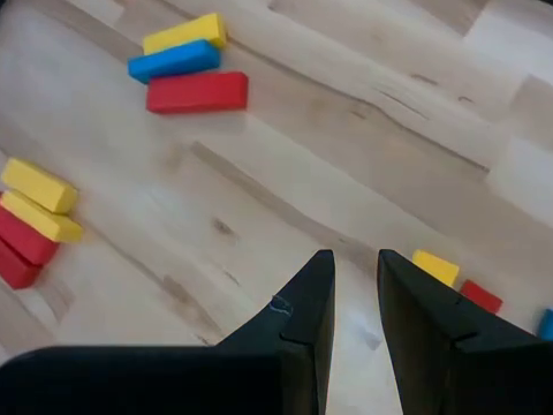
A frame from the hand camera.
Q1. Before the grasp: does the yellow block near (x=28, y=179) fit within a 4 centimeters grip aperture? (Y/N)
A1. Y

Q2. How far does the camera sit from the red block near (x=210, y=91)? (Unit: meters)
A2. Somewhere near 0.313 meters.

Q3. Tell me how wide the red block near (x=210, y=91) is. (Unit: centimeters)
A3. The red block near (x=210, y=91): about 3.2 centimeters.

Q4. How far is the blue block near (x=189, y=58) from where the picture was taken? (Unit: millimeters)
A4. The blue block near (x=189, y=58) sits about 313 millimeters away.

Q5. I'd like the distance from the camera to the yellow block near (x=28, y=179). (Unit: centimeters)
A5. About 34.5 centimeters.

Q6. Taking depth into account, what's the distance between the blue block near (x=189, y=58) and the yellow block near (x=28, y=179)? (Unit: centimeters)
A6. Roughly 19.4 centimeters.

